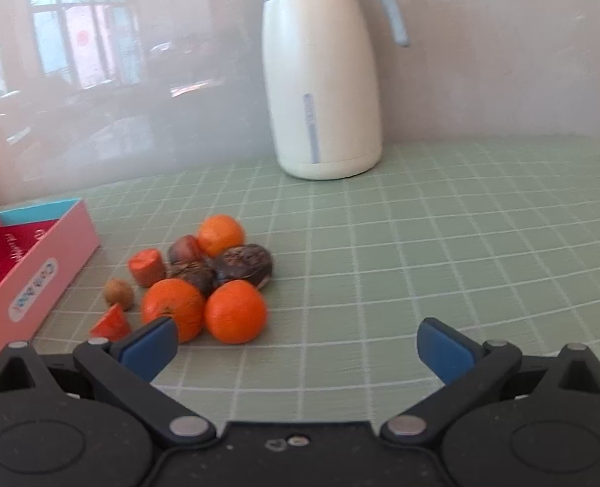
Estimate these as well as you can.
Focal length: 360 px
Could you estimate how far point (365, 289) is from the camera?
25.9 cm.

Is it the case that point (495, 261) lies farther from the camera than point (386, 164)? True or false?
False.

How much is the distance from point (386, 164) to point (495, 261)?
21.3 cm.

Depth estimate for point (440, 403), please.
6.2 cm.

